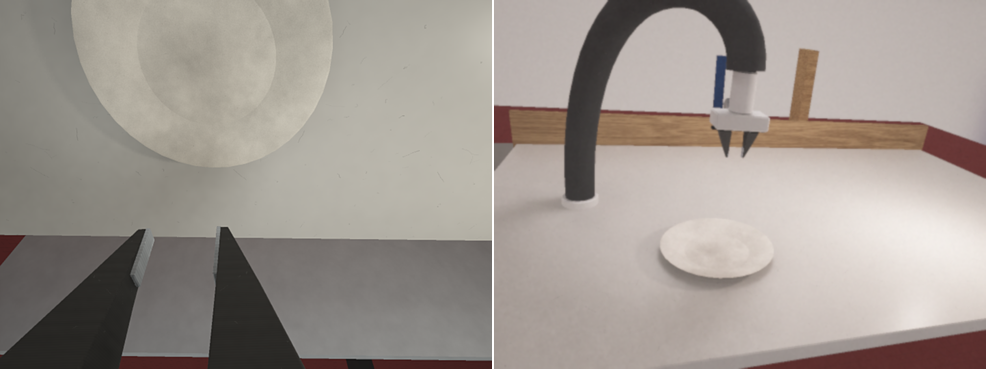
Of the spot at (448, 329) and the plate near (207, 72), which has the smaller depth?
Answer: The plate near (207, 72) is nearer.
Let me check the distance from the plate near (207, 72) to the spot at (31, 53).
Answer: My estimate is 18.5 centimetres.
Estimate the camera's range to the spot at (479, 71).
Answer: Close to 28.4 centimetres.
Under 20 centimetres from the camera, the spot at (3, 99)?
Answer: nope
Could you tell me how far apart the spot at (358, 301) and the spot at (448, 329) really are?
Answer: They're about 18.2 centimetres apart.
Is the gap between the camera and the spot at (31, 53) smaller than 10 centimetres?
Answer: nope
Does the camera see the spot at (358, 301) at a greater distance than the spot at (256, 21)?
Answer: yep
